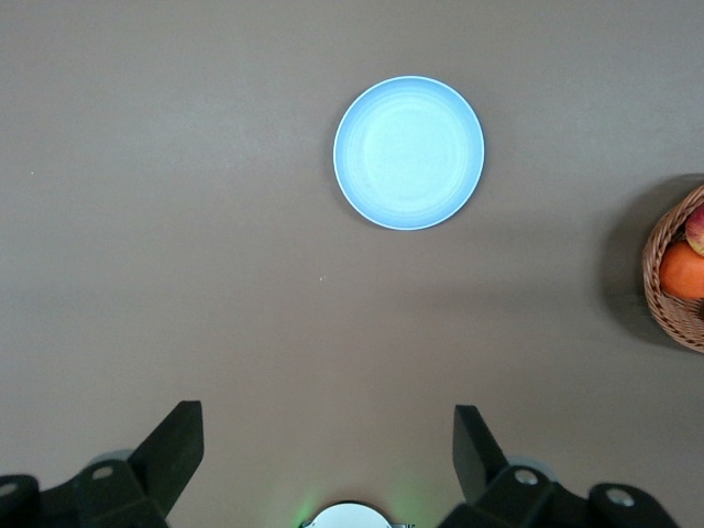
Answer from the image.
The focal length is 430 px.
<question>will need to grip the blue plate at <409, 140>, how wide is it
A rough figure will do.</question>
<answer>I'd say 8 in.</answer>
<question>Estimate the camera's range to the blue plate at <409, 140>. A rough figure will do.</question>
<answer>It's 23 in away.</answer>
